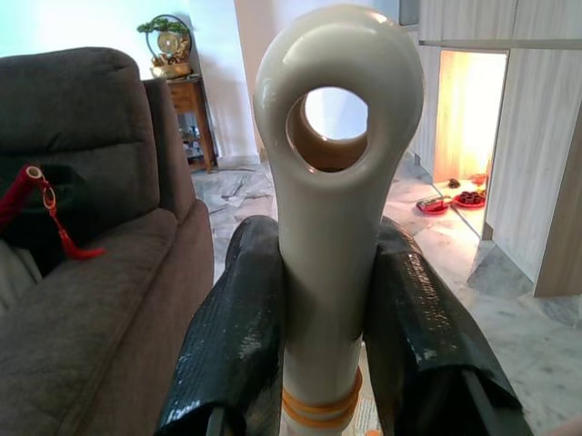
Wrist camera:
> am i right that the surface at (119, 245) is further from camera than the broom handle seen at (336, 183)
Yes
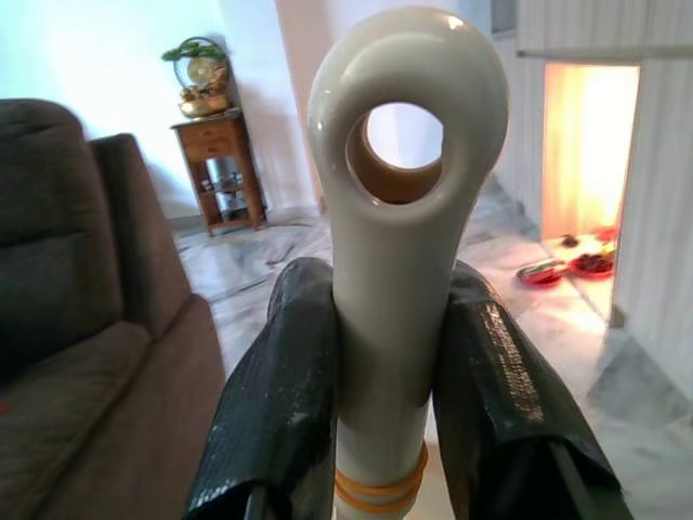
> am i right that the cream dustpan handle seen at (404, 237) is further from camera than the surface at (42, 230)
No
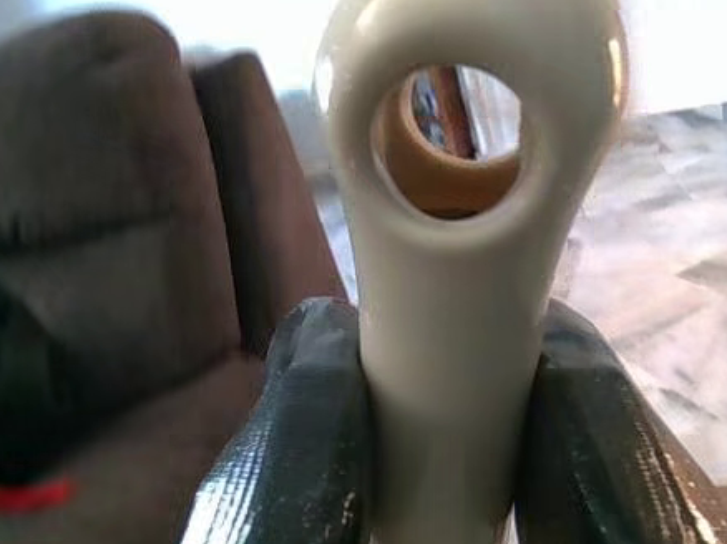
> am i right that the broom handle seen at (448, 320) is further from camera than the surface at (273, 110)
No
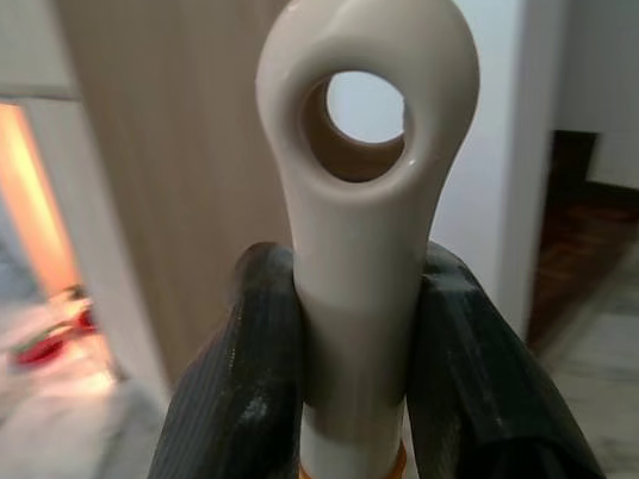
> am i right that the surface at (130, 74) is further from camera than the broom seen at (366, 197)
Yes
